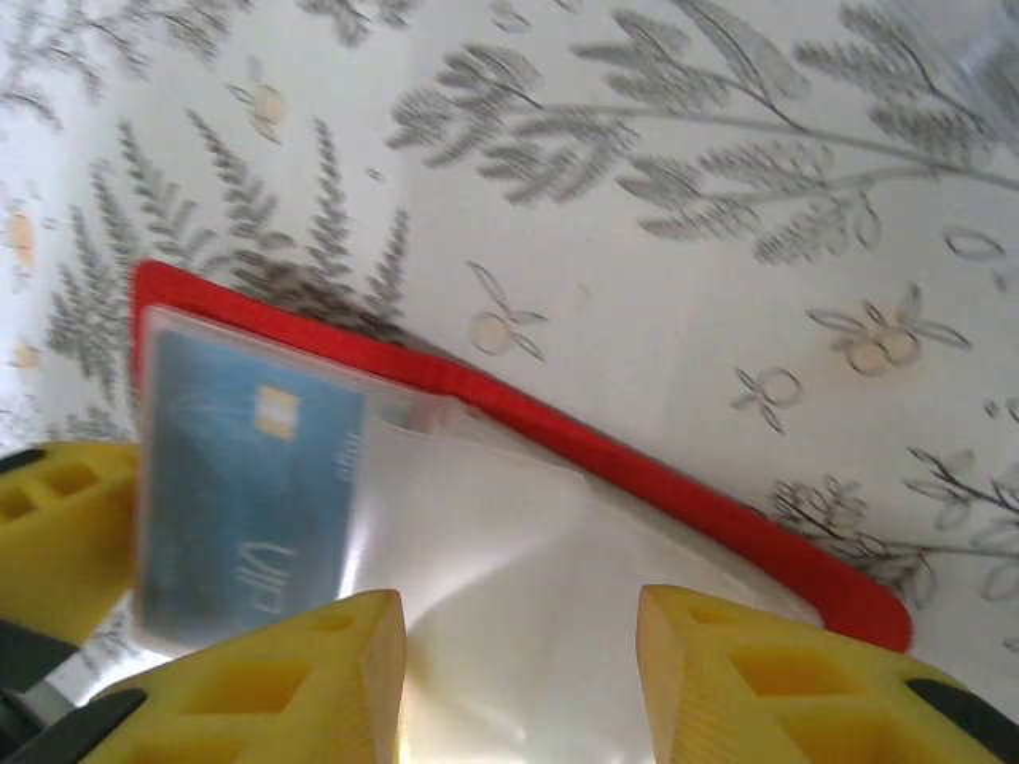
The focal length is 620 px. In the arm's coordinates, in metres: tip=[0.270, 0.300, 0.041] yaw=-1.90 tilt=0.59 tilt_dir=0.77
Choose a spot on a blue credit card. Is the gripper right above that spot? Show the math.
Blue credit card: at (252, 436)
Going straight down, the gripper lands at: (581, 561)
Gap right in the picture ≈ -0.073 m
Gap up in the picture ≈ 0.017 m
Picture right, in the arm's axes = (cos(yaw), sin(yaw)) = (cos(-1.90), sin(-1.90)) = (-0.323, -0.946)
Picture up, in the arm's axes = (-sin(yaw), cos(yaw)) = (0.946, -0.323)
Move = gap right × picture right + gap up × picture up = -0.073 × (-0.323, -0.946) + 0.017 × (0.946, -0.323) = (0.040, 0.064) m
Goal = tip + move = (0.270, 0.300) + (0.040, 0.064) = (0.310, 0.364) m
Length of the move = √(0.040² + 0.064²) = 0.075 m
Lined up (within 0.02 m)? 0.075 ≥ 0.02, so no
